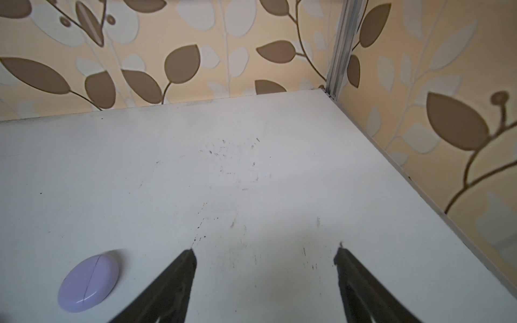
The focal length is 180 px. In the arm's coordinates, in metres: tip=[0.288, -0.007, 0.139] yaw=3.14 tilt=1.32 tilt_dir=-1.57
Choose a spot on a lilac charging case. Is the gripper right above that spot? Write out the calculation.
Lilac charging case: at (88, 283)
Spot straight below the gripper: (263, 316)
Gap right in the picture: about -0.178 m
Gap up in the picture: about 0.024 m
Picture right, in the arm's axes = (cos(yaw), sin(yaw)) = (cos(3.14), sin(3.14)) = (-1.000, 0.002)
Picture up, in the arm's axes = (-sin(yaw), cos(yaw)) = (-0.002, -1.000)
Move = gap right * picture right + gap up * picture up = -0.178 * (-1.000, 0.002) + 0.024 * (-0.002, -1.000) = (0.178, -0.024) m
New position = tip + move = (0.288, -0.007) + (0.178, -0.024) = (0.466, -0.031) m
Length of the move = sqrt(0.178^2 + (-0.024)^2) = 0.180 m
Lined up (within 0.02 m)? 0.180 >= 0.02, so no
